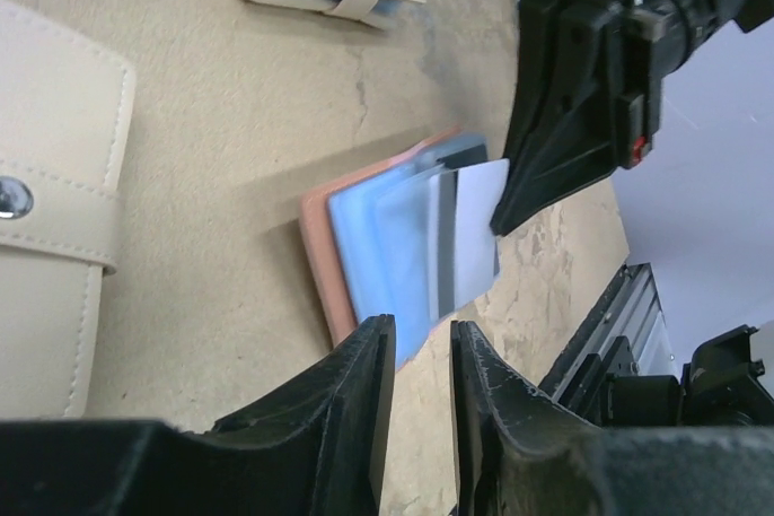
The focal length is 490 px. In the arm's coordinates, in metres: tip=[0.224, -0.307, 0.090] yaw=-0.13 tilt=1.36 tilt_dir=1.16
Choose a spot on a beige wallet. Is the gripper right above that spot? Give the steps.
Beige wallet: at (46, 84)
Spot straight below the gripper: (269, 354)
Error right in the image ≈ -0.097 m
Error up in the image ≈ 0.053 m
Image right, in the arm's axes = (cos(yaw), sin(yaw)) = (cos(-0.13), sin(-0.13)) = (0.992, -0.130)
Image up, in the arm's axes = (-sin(yaw), cos(yaw)) = (0.130, 0.992)
Move = error right × image right + error up × image up = -0.097 × (0.992, -0.130) + 0.053 × (0.130, 0.992) = (-0.089, 0.065) m
Goal = tip + move = (0.224, -0.307) + (-0.089, 0.065) = (0.135, -0.242) m
Distance to move = √((-0.089)² + 0.065²) = 0.110 m
Lined up (within 0.02 m)? 0.110 ≥ 0.02, so no
